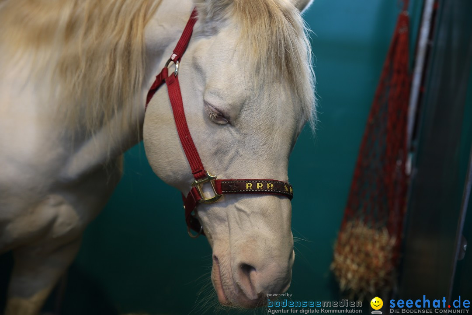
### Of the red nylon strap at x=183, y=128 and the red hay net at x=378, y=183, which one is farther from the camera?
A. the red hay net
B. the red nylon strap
A

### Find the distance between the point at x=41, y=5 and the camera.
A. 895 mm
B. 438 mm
A

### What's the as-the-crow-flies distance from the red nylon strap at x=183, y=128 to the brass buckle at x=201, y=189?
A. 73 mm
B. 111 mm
B

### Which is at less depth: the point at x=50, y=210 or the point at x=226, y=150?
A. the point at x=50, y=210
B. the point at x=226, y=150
B

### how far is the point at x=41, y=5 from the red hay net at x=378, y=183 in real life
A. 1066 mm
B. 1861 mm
A

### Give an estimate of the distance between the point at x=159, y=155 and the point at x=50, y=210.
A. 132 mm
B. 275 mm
B

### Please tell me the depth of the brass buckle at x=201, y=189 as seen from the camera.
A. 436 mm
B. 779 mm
B

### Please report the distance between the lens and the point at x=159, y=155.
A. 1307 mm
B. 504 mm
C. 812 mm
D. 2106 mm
C

